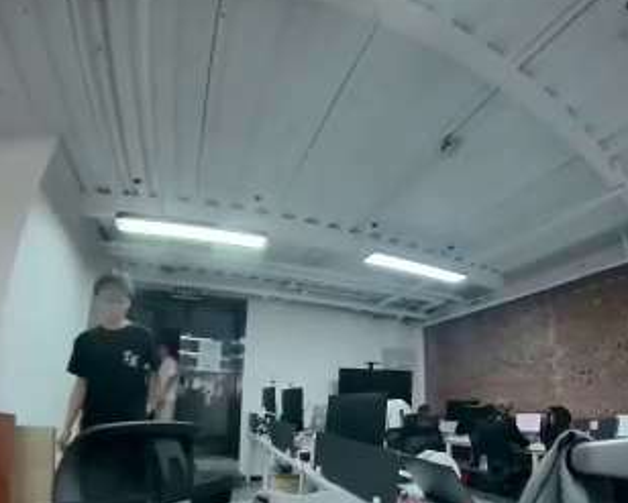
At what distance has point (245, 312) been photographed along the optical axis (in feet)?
14.872

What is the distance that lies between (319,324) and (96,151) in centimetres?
374.5

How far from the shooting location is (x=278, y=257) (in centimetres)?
389.6

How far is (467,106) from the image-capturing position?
1948mm

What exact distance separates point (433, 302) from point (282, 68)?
13.496 feet

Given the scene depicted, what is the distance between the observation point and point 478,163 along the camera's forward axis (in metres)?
2.401

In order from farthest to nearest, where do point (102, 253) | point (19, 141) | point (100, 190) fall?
point (102, 253) → point (100, 190) → point (19, 141)

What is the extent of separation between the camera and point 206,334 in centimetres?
425.4

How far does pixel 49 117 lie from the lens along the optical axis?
1735 millimetres

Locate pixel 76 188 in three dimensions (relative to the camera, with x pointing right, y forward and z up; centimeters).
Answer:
(-201.3, 231.7, 68.0)

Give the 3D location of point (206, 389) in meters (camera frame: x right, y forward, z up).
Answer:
(-1.533, 3.900, -1.937)

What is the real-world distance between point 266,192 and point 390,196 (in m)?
1.091

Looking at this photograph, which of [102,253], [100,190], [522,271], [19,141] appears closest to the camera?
[19,141]

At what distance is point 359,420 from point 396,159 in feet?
6.225

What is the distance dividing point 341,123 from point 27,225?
2.149 metres

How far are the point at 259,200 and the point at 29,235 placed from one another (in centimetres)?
187.8

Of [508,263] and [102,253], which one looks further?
[508,263]

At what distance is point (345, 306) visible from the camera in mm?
4756

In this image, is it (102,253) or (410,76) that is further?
(102,253)

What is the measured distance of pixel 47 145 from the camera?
1811 millimetres

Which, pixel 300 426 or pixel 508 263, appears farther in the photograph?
pixel 508 263

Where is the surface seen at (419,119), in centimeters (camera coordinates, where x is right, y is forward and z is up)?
(69.1, 207.3, 89.6)

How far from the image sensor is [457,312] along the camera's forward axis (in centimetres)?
463.3
